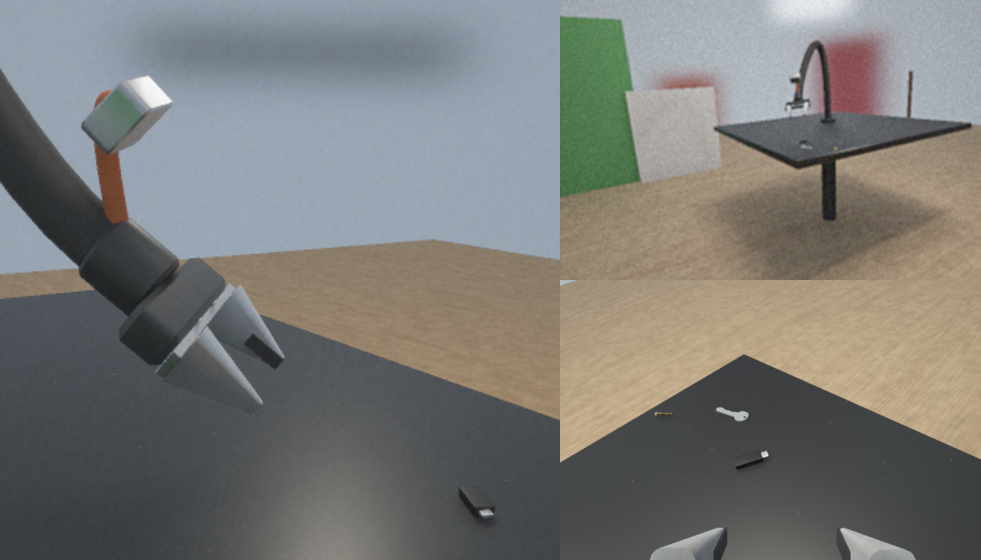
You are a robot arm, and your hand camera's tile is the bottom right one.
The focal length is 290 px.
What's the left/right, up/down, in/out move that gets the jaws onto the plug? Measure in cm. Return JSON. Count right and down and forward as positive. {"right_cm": -3.5, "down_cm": -1.4, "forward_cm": 15.7}
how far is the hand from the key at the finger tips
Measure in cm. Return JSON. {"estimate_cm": 23.8}
